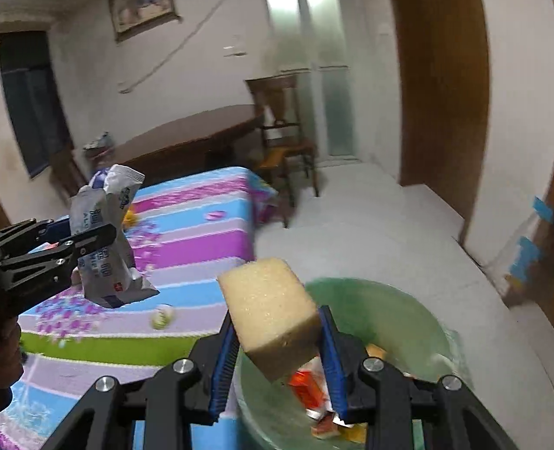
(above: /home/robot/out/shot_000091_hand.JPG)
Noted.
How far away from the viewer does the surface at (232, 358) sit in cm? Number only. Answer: 8.8
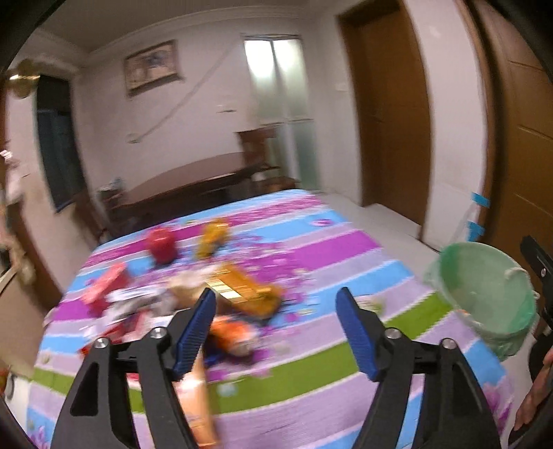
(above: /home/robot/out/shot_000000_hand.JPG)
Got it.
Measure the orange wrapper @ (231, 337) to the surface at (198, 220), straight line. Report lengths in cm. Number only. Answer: 42.6
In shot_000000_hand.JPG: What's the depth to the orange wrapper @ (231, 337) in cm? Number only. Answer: 20.9
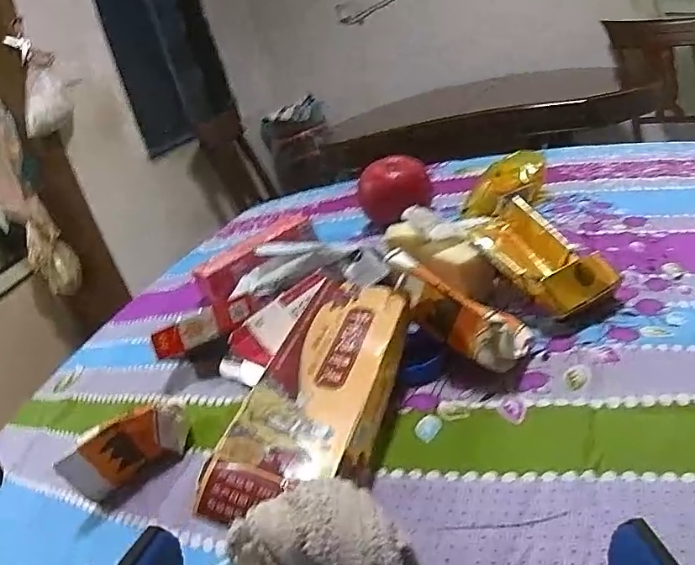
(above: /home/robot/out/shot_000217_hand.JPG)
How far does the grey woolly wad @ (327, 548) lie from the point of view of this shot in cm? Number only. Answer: 14.4
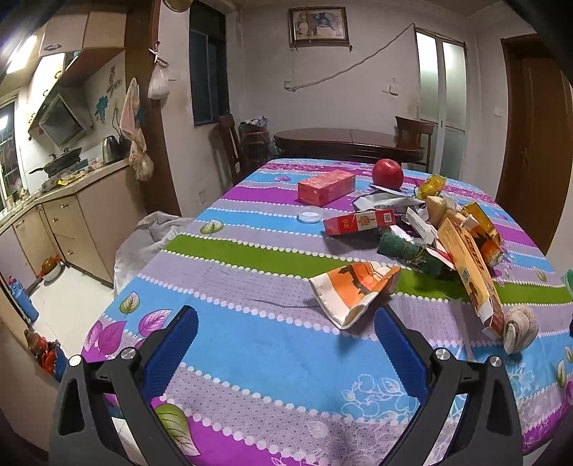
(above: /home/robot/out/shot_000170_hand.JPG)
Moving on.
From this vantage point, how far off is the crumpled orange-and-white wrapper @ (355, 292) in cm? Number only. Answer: 20.9
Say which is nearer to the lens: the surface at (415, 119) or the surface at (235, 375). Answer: surface at (235, 375)
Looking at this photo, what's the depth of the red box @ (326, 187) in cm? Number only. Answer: 38.5
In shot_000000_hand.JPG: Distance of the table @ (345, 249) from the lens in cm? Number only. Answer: 36.1
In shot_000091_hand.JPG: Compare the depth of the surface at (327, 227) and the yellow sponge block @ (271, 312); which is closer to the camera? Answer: yellow sponge block @ (271, 312)
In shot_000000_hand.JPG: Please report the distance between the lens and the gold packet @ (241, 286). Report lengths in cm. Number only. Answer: 27.1
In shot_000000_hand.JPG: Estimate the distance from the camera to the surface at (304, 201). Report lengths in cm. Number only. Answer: 57.1
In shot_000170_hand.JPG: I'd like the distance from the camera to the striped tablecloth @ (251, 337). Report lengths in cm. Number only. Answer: 18.2
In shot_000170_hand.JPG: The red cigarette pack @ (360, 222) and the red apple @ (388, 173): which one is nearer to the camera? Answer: red cigarette pack
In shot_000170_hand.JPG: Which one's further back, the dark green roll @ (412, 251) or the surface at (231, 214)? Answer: surface at (231, 214)
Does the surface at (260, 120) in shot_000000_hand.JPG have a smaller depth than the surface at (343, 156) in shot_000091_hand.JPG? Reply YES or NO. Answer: YES
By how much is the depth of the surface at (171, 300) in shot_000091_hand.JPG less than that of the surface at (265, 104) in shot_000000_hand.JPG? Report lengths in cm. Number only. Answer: 161.5
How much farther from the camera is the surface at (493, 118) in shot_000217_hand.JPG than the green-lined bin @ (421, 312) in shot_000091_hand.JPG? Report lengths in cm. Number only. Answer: 84.8
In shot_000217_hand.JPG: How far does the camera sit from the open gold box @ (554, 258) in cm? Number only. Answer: 29.9
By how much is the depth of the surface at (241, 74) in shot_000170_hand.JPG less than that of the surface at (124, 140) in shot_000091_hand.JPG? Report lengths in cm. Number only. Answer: 28.2
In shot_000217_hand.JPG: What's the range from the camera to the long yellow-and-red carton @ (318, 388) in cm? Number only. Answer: 23.8
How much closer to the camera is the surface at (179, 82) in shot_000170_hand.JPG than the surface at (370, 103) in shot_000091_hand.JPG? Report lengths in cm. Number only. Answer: 103.4
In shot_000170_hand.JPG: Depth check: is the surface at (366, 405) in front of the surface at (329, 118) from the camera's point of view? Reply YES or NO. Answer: YES
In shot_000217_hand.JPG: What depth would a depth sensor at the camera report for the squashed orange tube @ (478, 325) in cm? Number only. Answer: 25.6
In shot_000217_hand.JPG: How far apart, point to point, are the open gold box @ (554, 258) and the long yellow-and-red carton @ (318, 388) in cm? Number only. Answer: 16.6
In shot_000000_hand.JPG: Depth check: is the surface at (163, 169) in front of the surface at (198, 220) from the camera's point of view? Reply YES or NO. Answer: NO
